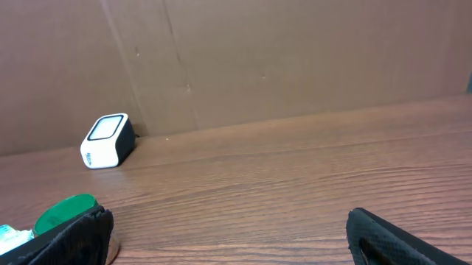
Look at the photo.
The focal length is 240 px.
Operator: Tell me whether the jaws would still fall short of the green cap @ <77, 203> once pushed 10 in along their axis. Write 1 for yes and 0 for no.
Robot: 0
Operator: On which side, left or right, of the fingers is the green cap @ <77, 203>?
Robot: left
